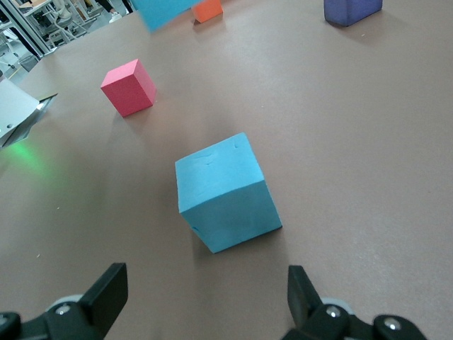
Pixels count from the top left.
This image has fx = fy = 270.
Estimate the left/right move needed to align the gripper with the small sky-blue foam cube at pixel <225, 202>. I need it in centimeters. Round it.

right: 1

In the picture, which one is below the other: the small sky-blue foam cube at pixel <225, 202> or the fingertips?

the fingertips

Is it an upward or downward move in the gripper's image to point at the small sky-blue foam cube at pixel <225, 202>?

up

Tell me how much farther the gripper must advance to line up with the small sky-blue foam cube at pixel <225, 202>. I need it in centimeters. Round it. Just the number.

3

